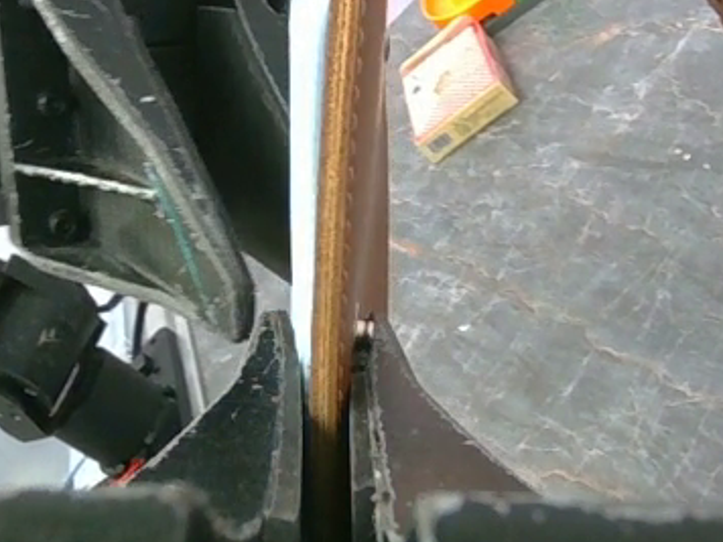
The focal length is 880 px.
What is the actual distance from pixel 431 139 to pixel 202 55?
1.103 ft

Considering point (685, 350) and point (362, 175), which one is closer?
point (362, 175)

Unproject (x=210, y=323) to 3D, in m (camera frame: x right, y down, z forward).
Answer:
(-0.030, 0.010, 0.175)

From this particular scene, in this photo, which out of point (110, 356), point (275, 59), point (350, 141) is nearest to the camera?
point (350, 141)

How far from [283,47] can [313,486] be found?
0.141m

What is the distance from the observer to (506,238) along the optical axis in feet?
1.500

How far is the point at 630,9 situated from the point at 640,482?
0.975ft

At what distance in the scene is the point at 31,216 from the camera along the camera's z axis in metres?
0.208

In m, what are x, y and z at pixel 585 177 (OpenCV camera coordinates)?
(0.113, -0.047, 0.442)

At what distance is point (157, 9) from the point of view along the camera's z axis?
0.694 ft

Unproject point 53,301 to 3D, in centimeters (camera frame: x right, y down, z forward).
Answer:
(-18.1, 1.8, 51.4)

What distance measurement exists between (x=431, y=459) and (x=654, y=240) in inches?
12.72

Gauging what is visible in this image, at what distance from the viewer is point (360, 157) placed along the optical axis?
0.103 metres

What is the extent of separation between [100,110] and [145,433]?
0.395m

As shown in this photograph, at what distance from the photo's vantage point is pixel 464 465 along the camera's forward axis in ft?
0.279

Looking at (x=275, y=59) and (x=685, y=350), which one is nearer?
(x=275, y=59)

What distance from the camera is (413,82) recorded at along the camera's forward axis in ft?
1.930

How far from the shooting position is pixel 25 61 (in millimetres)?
199

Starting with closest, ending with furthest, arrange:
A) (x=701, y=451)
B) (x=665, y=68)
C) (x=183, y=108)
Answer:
(x=183, y=108)
(x=701, y=451)
(x=665, y=68)

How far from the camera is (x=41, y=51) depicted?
200mm

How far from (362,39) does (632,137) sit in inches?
14.47

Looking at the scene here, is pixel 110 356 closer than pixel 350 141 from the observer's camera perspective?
No

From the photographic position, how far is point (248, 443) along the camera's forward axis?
0.090m
